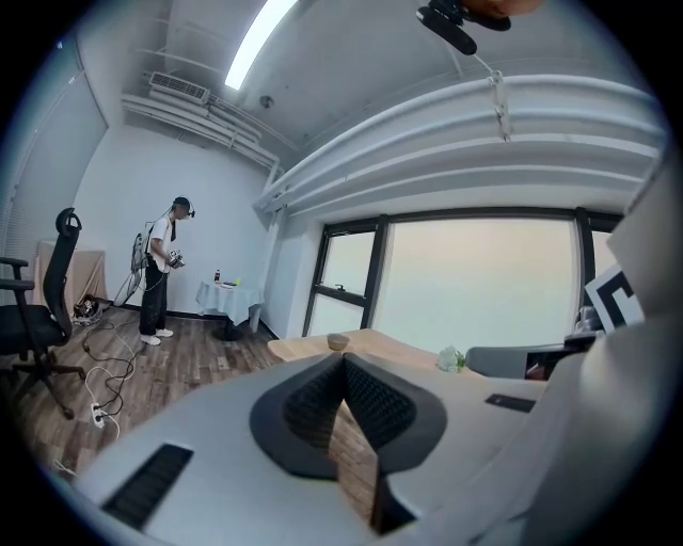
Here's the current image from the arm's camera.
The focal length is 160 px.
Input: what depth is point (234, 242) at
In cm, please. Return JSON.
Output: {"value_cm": 221.5}
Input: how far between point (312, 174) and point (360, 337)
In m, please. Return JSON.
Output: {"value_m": 1.578}
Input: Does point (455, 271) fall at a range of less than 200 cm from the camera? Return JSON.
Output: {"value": true}
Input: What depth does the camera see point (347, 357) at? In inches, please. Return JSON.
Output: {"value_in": 3.9}
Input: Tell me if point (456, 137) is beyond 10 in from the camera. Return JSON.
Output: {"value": true}
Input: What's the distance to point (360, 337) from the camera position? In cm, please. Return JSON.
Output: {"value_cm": 89.7}
